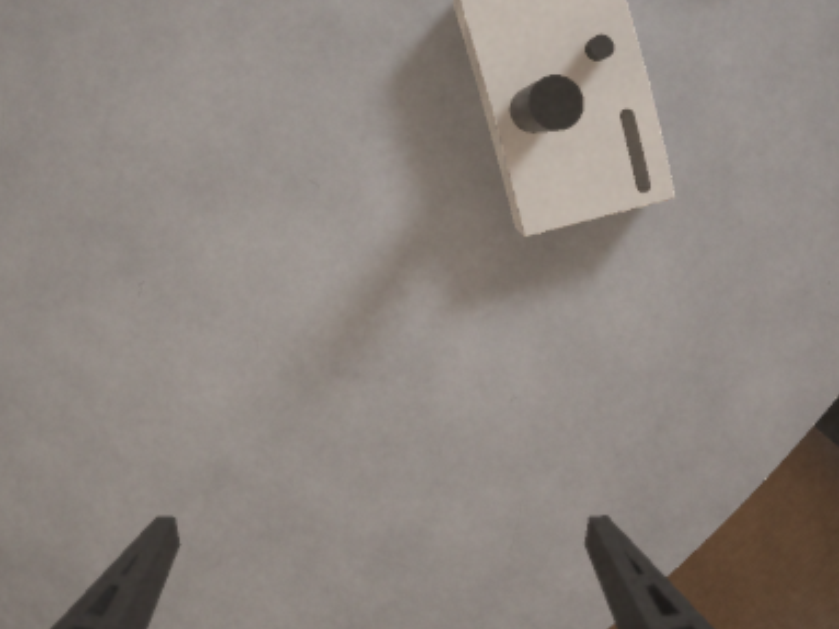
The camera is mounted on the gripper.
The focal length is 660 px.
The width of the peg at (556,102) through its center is 2.0 centimetres.
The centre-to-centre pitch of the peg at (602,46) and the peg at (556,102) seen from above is 4.0 centimetres.
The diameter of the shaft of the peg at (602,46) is 1.1 centimetres.
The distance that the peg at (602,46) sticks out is 1.0 centimetres.
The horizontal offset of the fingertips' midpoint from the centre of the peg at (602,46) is 15.4 centimetres.
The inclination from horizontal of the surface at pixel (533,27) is 0 degrees.
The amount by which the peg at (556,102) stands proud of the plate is 5.3 centimetres.
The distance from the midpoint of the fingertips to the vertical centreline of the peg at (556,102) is 11.5 centimetres.
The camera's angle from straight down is 15 degrees.
